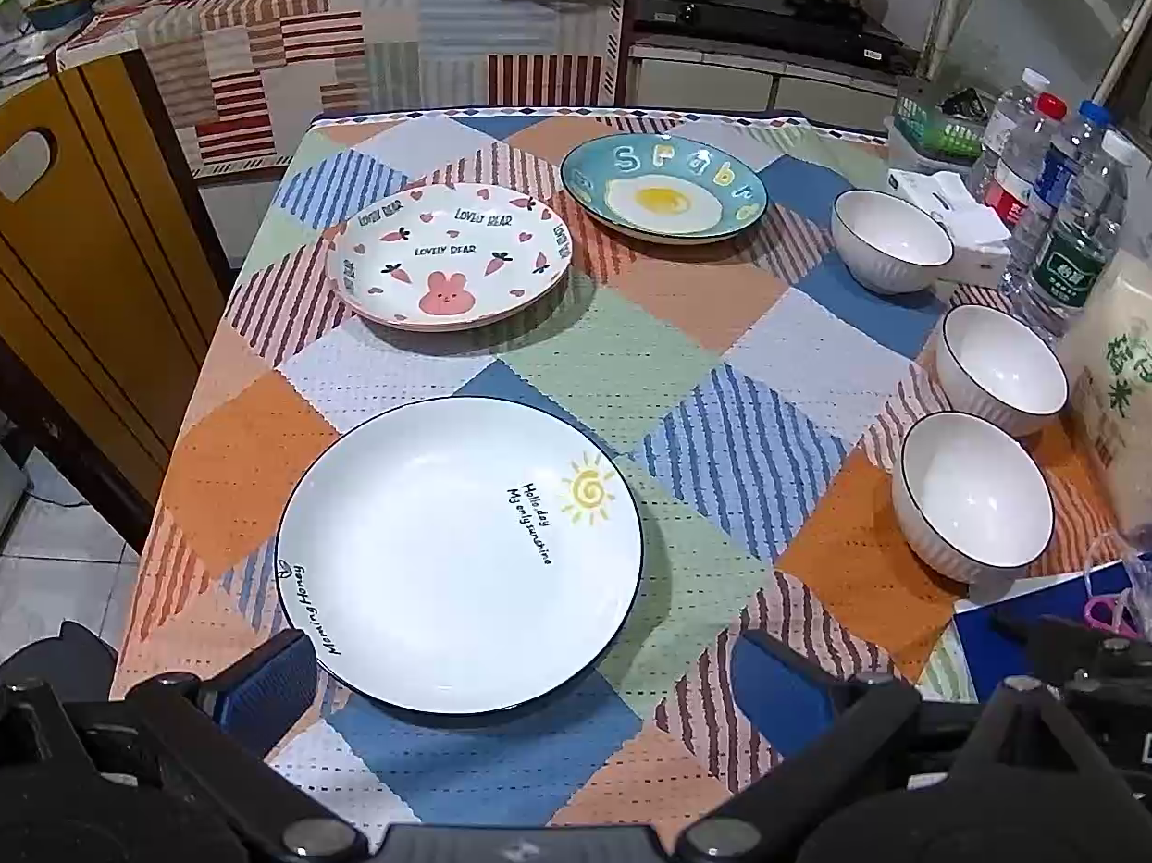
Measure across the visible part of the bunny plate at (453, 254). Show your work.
True size ≈ 20.1 cm
Edges: (328, 261), (571, 255)
Apparent size = √((571 − 328)² + (261 − 255)²) = 243 px
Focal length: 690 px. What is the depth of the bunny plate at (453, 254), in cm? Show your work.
Distance from the camera = focal length × true size / apparent size = 690 × 20.1 / 243 = 57.1 cm
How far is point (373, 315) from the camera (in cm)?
49.9
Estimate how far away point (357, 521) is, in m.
0.41
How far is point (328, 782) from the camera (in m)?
0.32
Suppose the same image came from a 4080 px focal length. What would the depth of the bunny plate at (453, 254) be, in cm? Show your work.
Distance from the camera = focal length × true size / apparent size = 4080 × 20.1 / 243 = 337.5 cm
